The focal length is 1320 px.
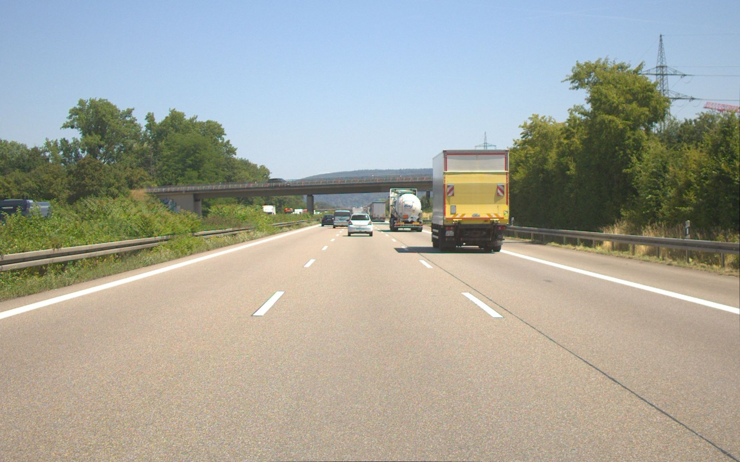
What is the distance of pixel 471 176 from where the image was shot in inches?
1962

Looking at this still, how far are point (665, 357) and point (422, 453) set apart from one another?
6.27m

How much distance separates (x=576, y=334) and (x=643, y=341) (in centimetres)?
100

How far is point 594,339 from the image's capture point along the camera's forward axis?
1583 centimetres

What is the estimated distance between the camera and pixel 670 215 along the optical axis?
56.2m

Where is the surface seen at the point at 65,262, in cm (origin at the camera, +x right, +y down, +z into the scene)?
(-651, 78, 2846)

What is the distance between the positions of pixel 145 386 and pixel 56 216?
22782mm

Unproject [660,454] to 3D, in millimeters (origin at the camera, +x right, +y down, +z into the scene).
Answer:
(1859, 1440, 8370)

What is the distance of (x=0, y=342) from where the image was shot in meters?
15.2

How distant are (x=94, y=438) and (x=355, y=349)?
19.9ft

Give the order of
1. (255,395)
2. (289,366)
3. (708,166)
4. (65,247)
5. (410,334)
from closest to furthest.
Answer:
(255,395) → (289,366) → (410,334) → (65,247) → (708,166)

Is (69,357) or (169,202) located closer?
(69,357)

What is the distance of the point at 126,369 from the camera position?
12594mm

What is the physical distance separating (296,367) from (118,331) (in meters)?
4.42

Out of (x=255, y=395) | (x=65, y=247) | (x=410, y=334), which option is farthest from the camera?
(x=65, y=247)

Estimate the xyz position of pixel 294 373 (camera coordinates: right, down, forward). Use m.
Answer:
(-0.69, 1.37, 12.39)

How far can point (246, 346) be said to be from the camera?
14.9 m

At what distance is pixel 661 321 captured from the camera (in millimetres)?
18638

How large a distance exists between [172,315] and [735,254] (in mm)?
21620

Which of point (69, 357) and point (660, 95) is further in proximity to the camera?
point (660, 95)

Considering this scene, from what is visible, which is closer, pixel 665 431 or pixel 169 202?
pixel 665 431

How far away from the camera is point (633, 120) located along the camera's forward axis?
64.0 m

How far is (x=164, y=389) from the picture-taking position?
11.2m
